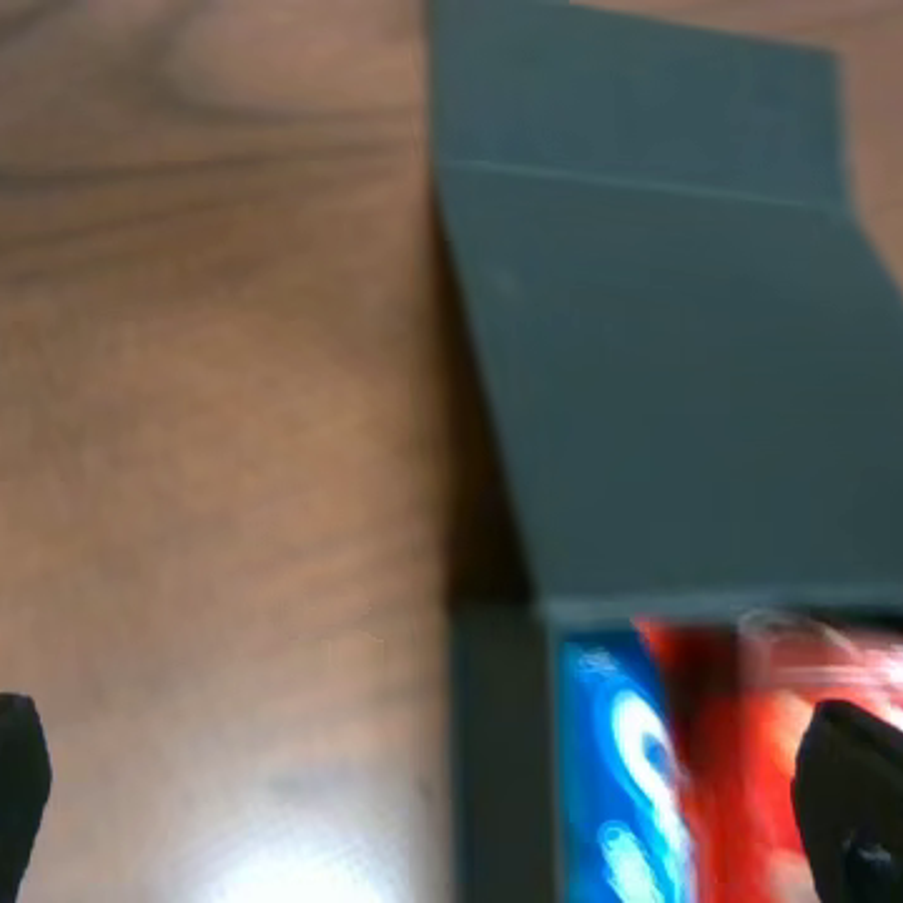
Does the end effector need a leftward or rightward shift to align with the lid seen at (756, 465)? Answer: Looks like right.
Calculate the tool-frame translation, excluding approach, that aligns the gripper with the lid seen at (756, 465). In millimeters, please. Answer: It's 110 millimetres to the right and 46 millimetres down.
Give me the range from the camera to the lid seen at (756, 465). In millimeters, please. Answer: Looks like 260 millimetres.
